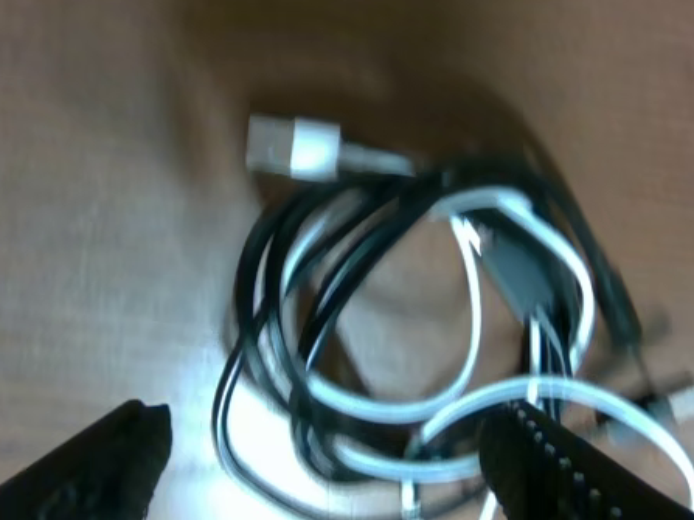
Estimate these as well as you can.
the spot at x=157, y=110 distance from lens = 5.3 inches
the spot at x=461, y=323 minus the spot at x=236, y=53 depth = 1.5 inches
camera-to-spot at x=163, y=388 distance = 6.3 inches
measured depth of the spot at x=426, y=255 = 6.3 inches
